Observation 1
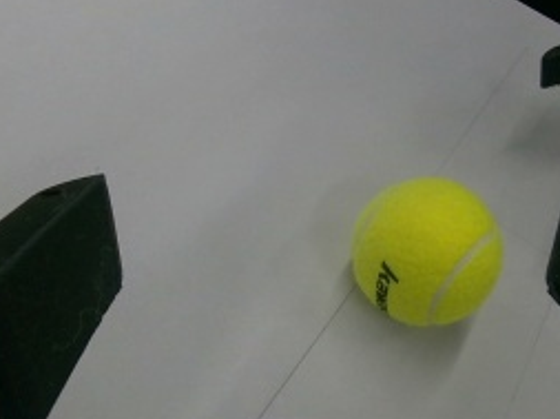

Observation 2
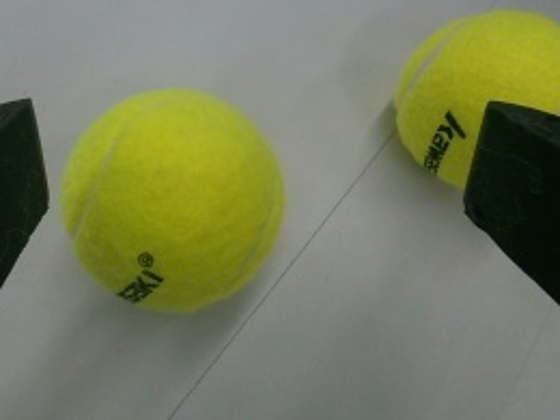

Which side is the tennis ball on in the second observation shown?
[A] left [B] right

[A] left

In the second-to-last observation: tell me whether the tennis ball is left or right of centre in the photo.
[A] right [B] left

[A] right

